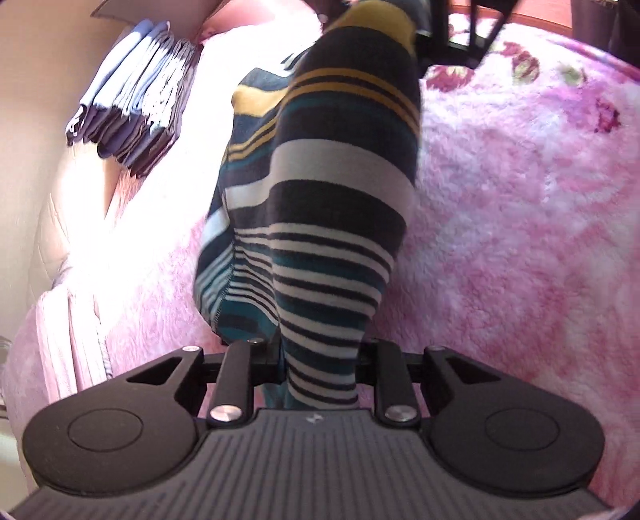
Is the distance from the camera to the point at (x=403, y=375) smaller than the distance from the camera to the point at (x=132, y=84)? Yes.
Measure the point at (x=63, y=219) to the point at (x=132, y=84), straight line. 58.7 cm.
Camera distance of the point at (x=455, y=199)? 19.5 cm.
